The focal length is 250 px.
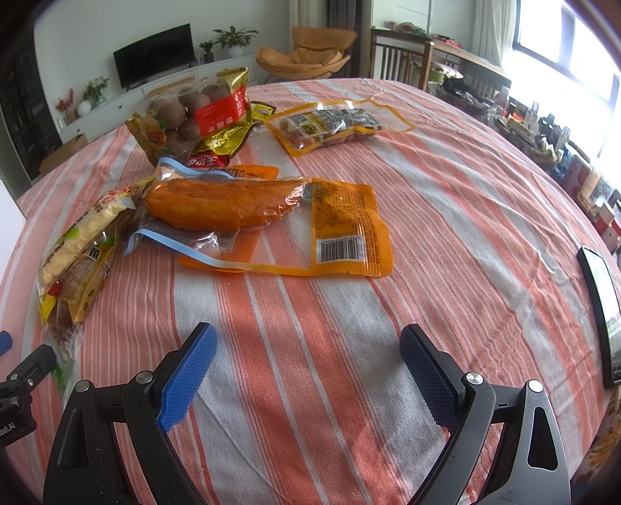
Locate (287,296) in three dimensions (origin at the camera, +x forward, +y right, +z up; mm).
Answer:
(132, -13, -24)

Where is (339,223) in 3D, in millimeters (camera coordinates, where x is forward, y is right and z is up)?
(159, 19, 19)

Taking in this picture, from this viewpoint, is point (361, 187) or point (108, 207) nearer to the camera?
point (108, 207)

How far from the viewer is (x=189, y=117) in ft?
0.619

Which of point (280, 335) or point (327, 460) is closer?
point (327, 460)

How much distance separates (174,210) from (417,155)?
0.234m

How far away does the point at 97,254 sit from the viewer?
0.397ft

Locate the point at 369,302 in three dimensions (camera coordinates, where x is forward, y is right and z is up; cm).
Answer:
(13.0, 3.2, -2.7)

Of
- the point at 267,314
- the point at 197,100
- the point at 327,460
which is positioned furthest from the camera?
the point at 197,100

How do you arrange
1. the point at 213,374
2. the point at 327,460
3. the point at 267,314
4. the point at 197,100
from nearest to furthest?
1. the point at 327,460
2. the point at 213,374
3. the point at 267,314
4. the point at 197,100

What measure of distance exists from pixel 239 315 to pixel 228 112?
20.2 centimetres

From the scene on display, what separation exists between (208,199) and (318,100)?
0.311 metres

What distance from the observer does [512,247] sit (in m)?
0.155

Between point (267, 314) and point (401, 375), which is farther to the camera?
point (267, 314)

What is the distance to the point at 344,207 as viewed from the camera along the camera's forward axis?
6.60 inches

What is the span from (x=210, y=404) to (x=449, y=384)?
10.3 centimetres

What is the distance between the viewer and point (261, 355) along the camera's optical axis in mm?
111

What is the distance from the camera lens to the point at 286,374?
0.106m

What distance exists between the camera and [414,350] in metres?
0.094

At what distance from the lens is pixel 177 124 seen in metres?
0.187

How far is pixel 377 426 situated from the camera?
3.49 inches

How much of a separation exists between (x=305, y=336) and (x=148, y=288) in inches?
4.13

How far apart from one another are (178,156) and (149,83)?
2676mm
